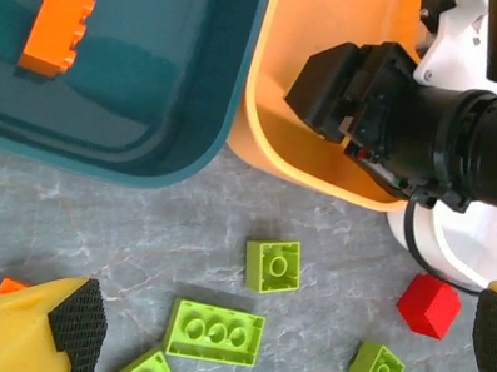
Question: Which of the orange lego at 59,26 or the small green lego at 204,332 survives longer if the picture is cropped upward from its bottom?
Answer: the orange lego

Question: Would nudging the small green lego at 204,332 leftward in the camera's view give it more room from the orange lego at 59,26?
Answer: no

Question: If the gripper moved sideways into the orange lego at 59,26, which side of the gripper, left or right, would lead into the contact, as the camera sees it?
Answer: left

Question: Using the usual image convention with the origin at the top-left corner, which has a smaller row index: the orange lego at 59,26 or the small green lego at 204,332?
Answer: the orange lego

